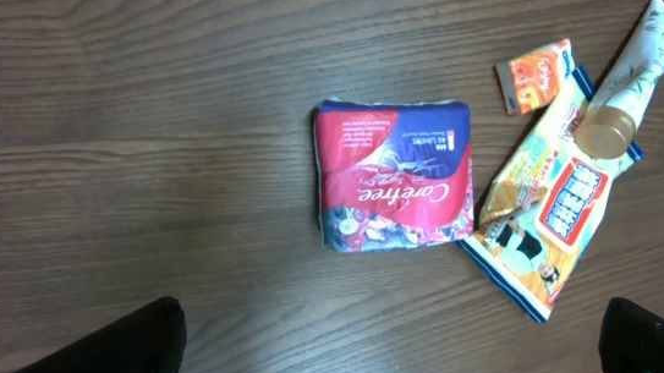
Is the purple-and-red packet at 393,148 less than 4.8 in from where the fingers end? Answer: No.
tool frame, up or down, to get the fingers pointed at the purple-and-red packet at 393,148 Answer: Down.
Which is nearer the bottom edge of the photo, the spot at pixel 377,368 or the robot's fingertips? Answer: The spot at pixel 377,368.
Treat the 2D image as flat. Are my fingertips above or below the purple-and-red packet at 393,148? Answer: Below.
